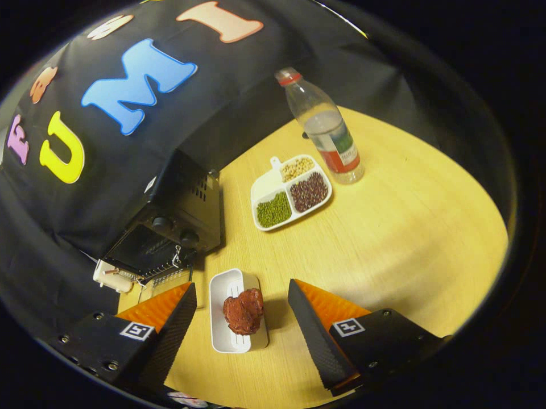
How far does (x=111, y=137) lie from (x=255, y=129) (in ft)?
1.530

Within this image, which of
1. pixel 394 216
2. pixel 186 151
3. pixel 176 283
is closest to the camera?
pixel 394 216

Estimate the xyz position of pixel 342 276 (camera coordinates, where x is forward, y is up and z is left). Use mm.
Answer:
(213, -105, -96)

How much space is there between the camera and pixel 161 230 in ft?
0.897

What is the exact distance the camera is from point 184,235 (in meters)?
0.306

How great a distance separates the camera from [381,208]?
238 millimetres

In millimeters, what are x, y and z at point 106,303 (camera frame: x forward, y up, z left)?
(529, -647, 892)

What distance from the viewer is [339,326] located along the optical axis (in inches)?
2.74

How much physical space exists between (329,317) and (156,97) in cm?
60.5

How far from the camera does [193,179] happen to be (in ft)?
1.270

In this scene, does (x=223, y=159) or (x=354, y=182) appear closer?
(x=354, y=182)

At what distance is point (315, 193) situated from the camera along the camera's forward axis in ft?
0.997

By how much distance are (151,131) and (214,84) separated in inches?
9.58

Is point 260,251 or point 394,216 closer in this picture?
point 394,216

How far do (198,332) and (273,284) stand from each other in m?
0.201

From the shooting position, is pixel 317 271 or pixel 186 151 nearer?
pixel 317 271

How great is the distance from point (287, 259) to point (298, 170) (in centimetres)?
19.5

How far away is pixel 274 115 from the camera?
1.562 ft

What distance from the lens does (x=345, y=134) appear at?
22.8 cm

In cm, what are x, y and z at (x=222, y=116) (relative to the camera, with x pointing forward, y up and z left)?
(44.4, 28.4, 13.0)

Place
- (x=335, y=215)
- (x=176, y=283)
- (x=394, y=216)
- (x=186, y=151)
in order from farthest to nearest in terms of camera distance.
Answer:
(x=186, y=151) > (x=176, y=283) > (x=335, y=215) > (x=394, y=216)

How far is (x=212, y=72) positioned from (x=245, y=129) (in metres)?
0.220

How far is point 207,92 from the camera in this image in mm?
383
